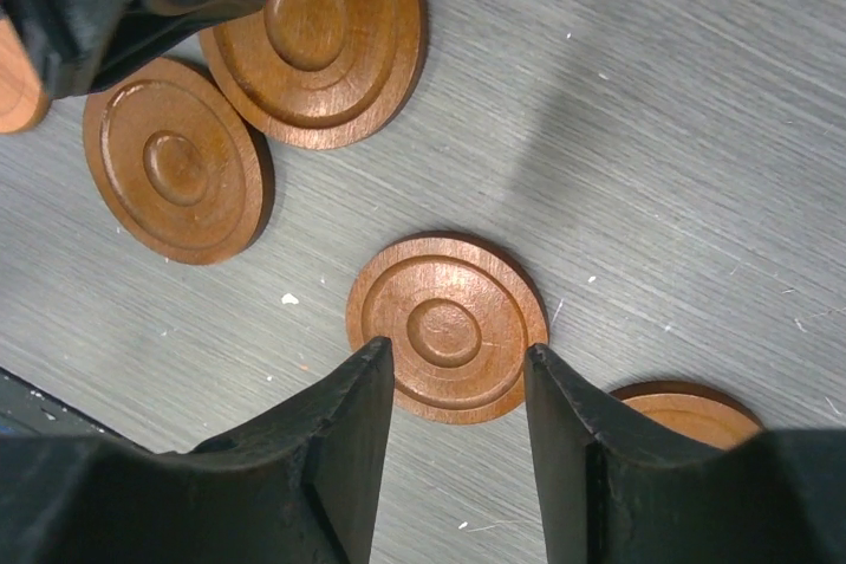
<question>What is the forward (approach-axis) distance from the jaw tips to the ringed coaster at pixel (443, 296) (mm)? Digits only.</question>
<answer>83</answer>
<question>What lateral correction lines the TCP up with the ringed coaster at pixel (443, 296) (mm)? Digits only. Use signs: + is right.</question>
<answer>-9</answer>
